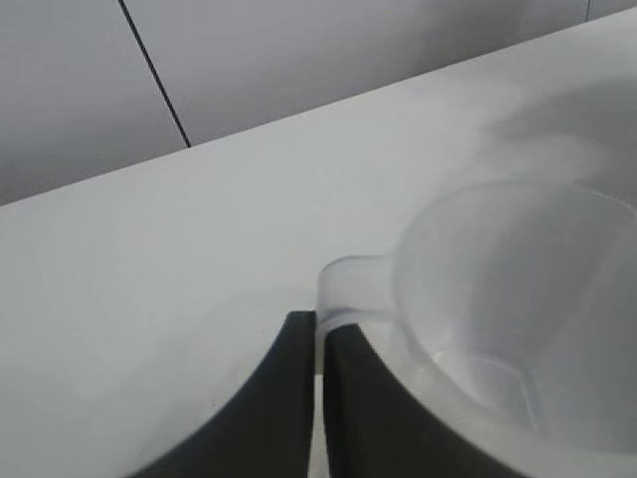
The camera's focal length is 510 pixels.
Query: Estimate, in the real 3D scene, the distance from the spot at pixel (98, 419) to the spot at pixel (606, 191). Measure in cm.
Result: 28.0
Query: Which is the more faraway one, the spot at pixel (495, 20) or the spot at pixel (221, 324)?
Result: spot at pixel (495, 20)
Query: Which is closer: the spot at pixel (5, 115), the spot at pixel (606, 191)?
Result: spot at pixel (606, 191)
Query: So how far away from us is the spot at pixel (388, 17) in this picture in cm?
Result: 42.9
Query: How far is the spot at pixel (388, 17) to the spot at pixel (5, 115) in cm?
Result: 31.2
Query: In three-dimensional space, how far apart are the spot at pixel (221, 324) and the spot at pixel (220, 217) in cm?
Result: 9.0
Query: Let me know the depth of the spot at pixel (98, 419). Measure in cm.
Result: 24.0
